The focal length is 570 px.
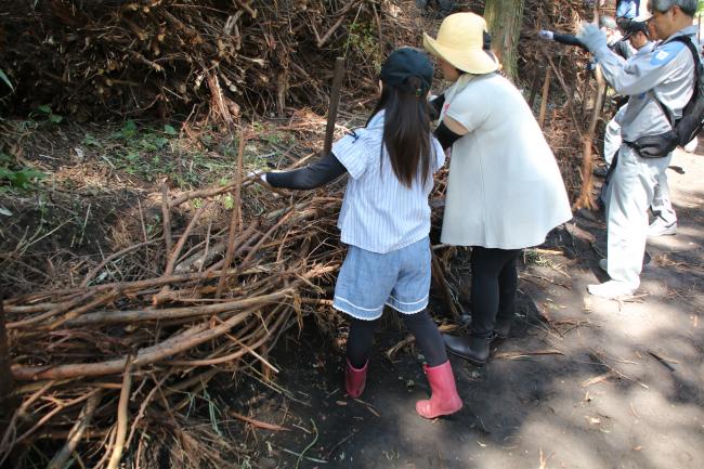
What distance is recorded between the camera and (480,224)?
9.18 feet

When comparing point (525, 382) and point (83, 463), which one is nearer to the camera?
point (83, 463)

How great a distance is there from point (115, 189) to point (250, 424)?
1415 mm

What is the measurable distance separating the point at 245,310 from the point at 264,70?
2.22 metres

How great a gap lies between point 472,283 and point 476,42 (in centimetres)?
123

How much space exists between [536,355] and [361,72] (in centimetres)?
271

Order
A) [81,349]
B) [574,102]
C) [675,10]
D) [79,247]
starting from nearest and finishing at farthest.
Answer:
[81,349]
[79,247]
[675,10]
[574,102]

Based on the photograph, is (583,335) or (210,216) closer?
(210,216)

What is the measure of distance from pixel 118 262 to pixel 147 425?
770 mm

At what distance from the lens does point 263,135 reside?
12.6 ft

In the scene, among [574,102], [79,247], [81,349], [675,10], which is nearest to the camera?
[81,349]

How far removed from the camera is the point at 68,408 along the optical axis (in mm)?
1985

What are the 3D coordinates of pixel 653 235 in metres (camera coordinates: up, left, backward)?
(-0.01, -2.61, -4.94)

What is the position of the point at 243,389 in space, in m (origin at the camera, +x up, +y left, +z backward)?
(-0.73, 0.51, -2.70)

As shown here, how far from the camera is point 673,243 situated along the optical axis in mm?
4875

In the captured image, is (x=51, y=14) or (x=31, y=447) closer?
(x=31, y=447)

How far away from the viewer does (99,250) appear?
2682mm

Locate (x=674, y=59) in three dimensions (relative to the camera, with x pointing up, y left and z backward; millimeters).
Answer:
(1021, -1875, -3326)

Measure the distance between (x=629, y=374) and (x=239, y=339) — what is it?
86.6 inches

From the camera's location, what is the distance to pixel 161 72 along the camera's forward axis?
3.61 meters

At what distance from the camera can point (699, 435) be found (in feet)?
9.16

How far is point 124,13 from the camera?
324cm

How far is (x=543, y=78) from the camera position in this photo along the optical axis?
6754mm
